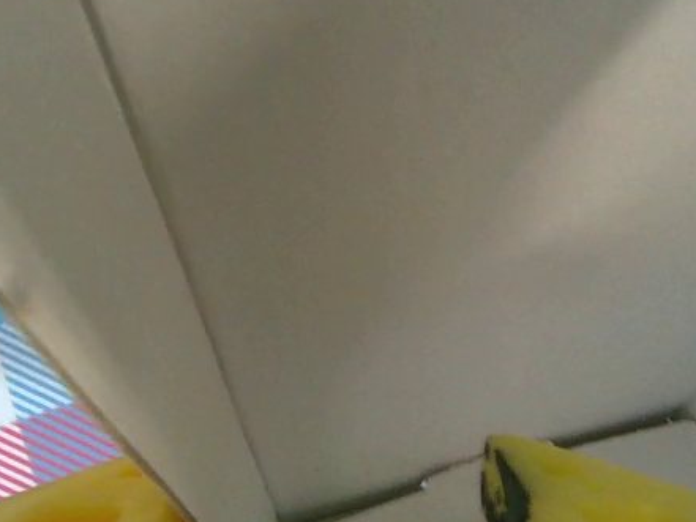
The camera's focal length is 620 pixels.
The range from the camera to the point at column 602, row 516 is 7.0 cm.
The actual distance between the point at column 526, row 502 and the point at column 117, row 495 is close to 4.8 cm.
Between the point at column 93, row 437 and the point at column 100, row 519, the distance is 54.9 cm.
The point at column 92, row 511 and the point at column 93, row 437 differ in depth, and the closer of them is the point at column 92, row 511.
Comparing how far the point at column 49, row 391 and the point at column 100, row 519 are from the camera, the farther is the point at column 49, row 391.
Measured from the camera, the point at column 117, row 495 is 7.3 cm away.
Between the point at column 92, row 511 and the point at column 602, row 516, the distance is 5.8 cm.
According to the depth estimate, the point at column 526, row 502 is 7.4 cm from the camera.
